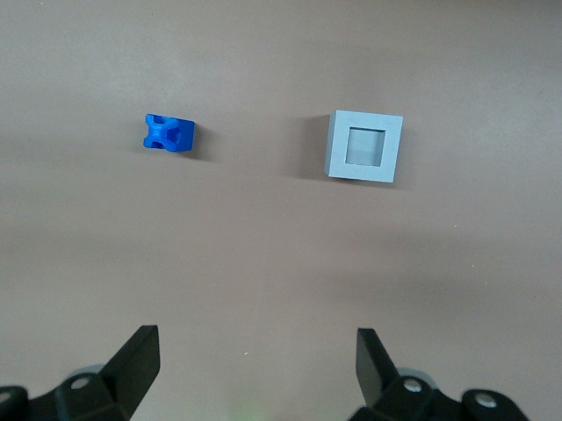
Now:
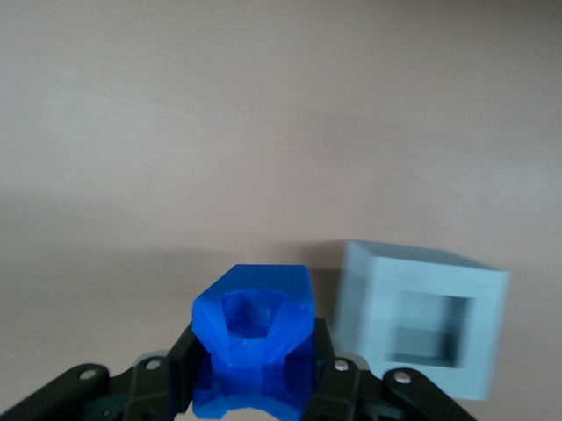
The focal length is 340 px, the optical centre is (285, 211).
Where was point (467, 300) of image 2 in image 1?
[384, 132]
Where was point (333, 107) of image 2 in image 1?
[318, 37]
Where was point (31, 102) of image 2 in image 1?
[151, 44]
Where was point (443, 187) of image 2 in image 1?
[384, 82]
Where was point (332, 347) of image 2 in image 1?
on the gripper
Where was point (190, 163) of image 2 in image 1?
[239, 75]
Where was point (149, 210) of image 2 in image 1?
[218, 103]
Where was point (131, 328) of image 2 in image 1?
[212, 170]
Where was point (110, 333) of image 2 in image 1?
[201, 174]
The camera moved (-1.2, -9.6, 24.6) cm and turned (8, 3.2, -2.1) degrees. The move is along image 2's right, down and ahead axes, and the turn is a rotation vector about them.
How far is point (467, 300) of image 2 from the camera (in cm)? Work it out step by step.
Same point in image 1: (384, 132)
Lens distortion: small
With the camera's turn undone = (384, 132) rotated by (-8, -3.2, 2.1) degrees = (364, 185)
Parallax in y = 185 - 300 = -115 px
Pixels from centre = 185 - 211 = -26 px
Depth = (focal length * move down - pixels from centre * move ahead) / parallax = (340 * (-9.6) - (-26) * 24.6) / (-115) = (-3264 - (-639.6)) / (-115) = -2624.4 / (-115) = 22.8 cm
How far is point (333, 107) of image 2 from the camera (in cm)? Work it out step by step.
Same point in image 1: (318, 37)
Lens distortion: small
With the camera's turn undone = (318, 37) rotated by (-8, -3.2, 2.1) degrees = (303, 95)
Parallax in x = 303 - 333 = -30 px
Pixels from centre = 303 - 285 = 18 px
Depth = (focal length * move right - pixels from centre * move ahead) / parallax = (340 * (-1.2) - 18 * 24.6) / (-30) = (-408 - 442.8) / (-30) = -850.8 / (-30) = 28.4 cm
